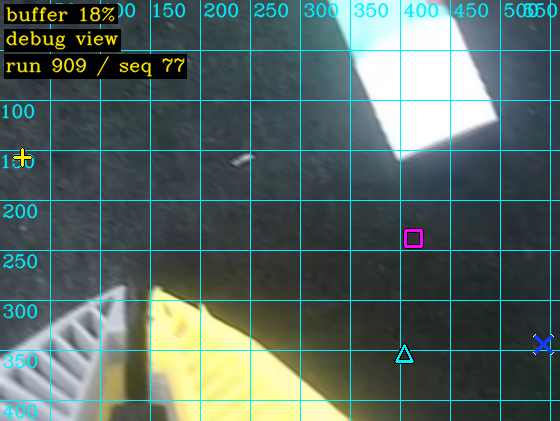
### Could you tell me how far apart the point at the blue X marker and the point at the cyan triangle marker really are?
2.7 cm

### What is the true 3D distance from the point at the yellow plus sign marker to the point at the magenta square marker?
7.8 cm

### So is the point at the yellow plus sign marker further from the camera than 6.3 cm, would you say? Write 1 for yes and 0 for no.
1

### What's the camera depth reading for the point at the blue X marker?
14.5 cm

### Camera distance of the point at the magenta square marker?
14.4 cm

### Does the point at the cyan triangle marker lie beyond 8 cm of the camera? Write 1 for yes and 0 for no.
1

